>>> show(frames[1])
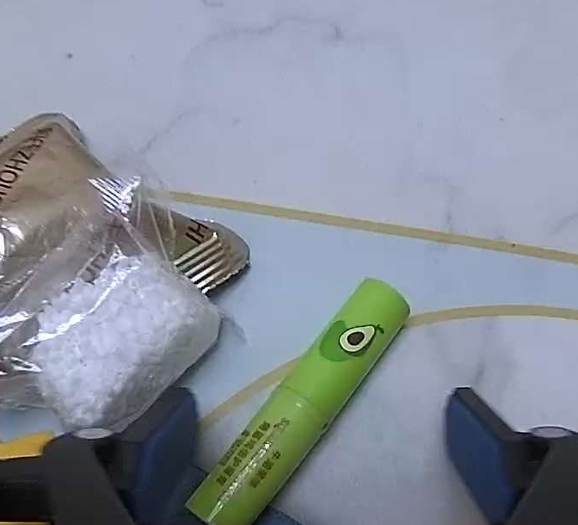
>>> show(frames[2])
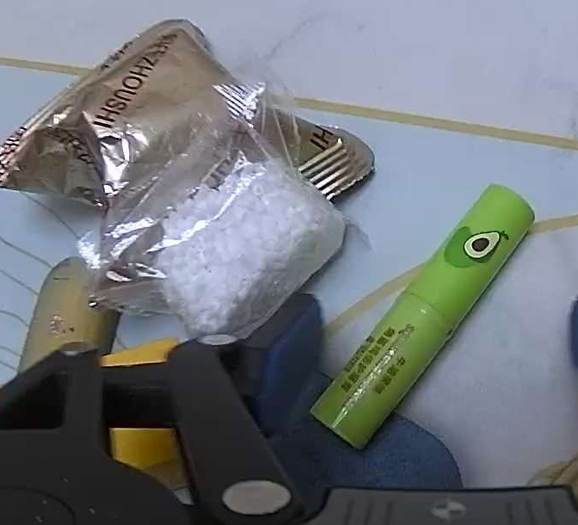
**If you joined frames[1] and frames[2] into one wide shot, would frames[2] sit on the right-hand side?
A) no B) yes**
A

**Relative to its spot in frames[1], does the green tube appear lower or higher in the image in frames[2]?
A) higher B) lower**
A

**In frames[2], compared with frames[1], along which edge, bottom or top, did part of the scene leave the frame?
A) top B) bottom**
A

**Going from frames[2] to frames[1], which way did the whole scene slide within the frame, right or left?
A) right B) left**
B

